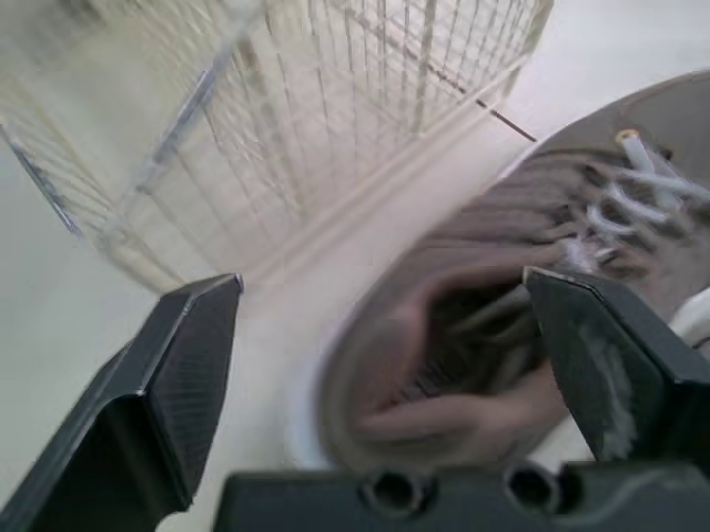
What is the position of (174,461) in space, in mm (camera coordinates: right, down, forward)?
(-26, 29, 64)

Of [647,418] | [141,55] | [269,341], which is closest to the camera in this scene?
[647,418]

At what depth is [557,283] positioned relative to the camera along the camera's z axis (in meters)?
0.09

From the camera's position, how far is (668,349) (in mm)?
62

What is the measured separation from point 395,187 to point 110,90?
200mm

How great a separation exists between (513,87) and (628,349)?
245 millimetres

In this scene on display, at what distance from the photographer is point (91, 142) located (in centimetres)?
26.7

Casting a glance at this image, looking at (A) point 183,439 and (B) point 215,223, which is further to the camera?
(B) point 215,223

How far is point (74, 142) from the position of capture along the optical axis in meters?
0.27

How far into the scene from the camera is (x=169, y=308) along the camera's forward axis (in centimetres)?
7.3

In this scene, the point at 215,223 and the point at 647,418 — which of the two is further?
the point at 215,223

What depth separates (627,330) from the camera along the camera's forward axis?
6.7cm

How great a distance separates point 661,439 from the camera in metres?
0.06

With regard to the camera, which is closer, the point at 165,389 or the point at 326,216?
the point at 165,389

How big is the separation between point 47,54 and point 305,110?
0.19 meters

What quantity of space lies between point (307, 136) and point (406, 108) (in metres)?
0.06

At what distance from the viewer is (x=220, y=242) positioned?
0.781 ft

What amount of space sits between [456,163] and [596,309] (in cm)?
18.5

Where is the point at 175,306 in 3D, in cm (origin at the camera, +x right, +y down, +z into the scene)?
(-3.0, 0.7, 7.4)

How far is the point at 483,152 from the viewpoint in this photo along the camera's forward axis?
0.812 feet

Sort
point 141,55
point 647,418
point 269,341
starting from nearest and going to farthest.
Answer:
1. point 647,418
2. point 269,341
3. point 141,55

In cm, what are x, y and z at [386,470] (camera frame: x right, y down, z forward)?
(0.4, 2.5, 5.3)

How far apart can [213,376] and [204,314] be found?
0.040ft
